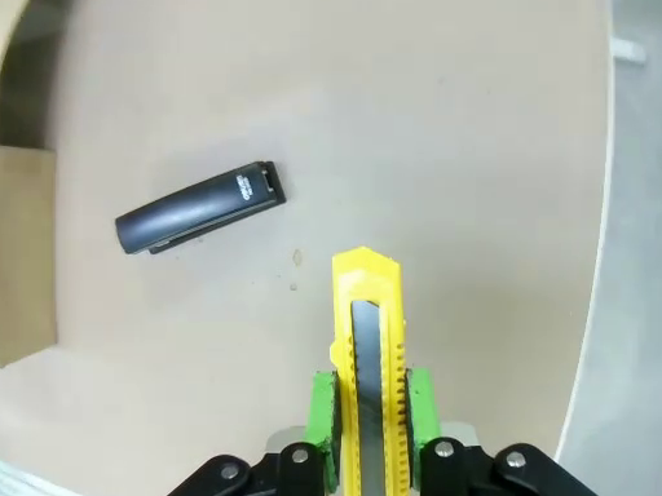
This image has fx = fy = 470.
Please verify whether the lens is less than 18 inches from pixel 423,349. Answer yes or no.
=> Yes.
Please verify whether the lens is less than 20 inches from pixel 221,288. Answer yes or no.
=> Yes.
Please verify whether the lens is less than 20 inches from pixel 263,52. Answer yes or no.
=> Yes.
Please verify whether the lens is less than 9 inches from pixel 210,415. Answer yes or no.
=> No.
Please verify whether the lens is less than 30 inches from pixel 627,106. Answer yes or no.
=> No.
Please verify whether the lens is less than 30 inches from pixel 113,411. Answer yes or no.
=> Yes.
